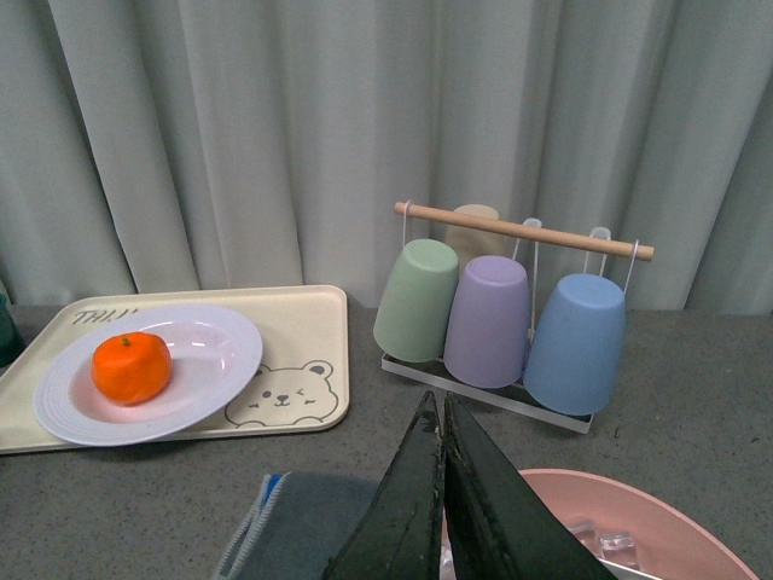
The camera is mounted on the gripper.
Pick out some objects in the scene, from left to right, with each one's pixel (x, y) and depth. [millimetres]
1. green cup: [11, 341]; 574 mm
2. orange fruit: [132, 367]; 472 mm
3. white plate: [216, 351]; 570 mm
4. dark gray cloth: [297, 522]; 366 mm
5. cream bear tray: [301, 382]; 532 mm
6. green cup: [411, 324]; 457 mm
7. beige cup: [469, 244]; 520 mm
8. purple cup: [486, 346]; 425 mm
9. cup drying rack: [515, 398]; 494 mm
10. blue cup: [571, 369]; 396 mm
11. clear plastic object: [620, 547]; 288 mm
12. pink bowl: [670, 545]; 283 mm

